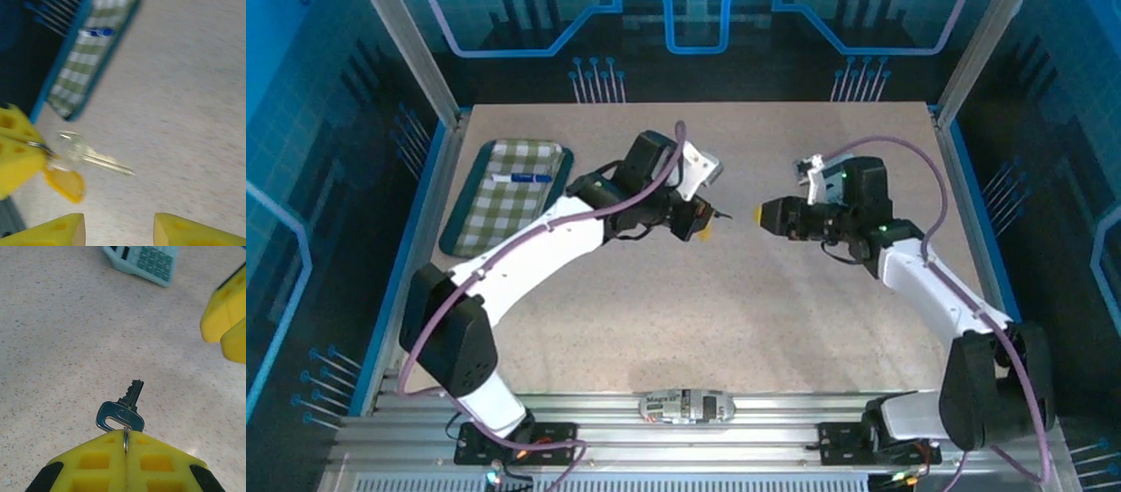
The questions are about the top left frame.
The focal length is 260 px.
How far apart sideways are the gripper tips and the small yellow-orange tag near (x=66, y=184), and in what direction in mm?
left 34
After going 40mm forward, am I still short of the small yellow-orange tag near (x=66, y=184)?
Yes
